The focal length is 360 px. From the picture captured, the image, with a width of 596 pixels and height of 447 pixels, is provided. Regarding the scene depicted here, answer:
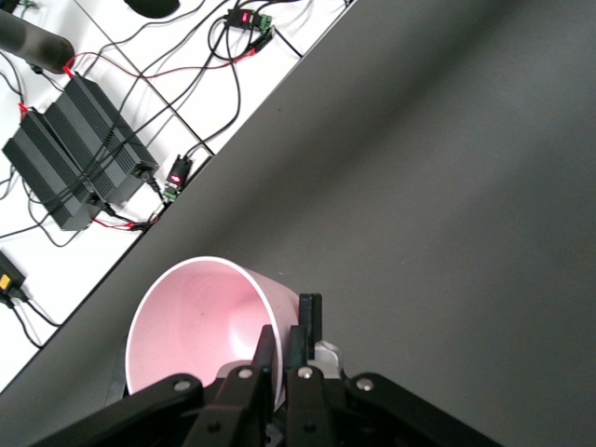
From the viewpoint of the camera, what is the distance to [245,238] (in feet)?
2.170

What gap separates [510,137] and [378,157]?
197 millimetres

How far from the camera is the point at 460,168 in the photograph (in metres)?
0.557

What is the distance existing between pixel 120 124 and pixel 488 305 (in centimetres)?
73.1

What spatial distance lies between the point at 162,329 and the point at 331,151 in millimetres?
486

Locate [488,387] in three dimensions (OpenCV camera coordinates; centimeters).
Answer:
(28.7, 25.0, 54.8)

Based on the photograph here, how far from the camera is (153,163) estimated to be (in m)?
0.705

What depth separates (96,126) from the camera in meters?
0.690

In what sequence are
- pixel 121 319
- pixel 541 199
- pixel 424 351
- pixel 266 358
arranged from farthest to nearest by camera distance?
pixel 121 319
pixel 424 351
pixel 541 199
pixel 266 358

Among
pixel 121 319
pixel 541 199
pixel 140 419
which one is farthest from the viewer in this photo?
pixel 121 319

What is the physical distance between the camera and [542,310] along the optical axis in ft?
1.729

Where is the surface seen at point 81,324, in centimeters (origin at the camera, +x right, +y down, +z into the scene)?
(-47.4, 21.6, 77.1)

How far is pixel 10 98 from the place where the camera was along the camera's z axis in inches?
32.63

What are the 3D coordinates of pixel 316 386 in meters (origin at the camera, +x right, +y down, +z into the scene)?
(0.005, 0.050, 0.111)

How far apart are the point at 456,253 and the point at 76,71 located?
0.855 meters

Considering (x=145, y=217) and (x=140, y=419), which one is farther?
(x=145, y=217)

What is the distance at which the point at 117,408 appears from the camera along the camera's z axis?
100 millimetres

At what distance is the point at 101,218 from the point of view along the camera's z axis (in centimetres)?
75.5

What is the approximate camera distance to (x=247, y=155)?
65.9 centimetres

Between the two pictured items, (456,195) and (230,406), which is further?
(456,195)

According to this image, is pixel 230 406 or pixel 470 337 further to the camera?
pixel 470 337

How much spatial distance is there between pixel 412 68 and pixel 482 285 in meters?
0.360

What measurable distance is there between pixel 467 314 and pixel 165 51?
73.7cm
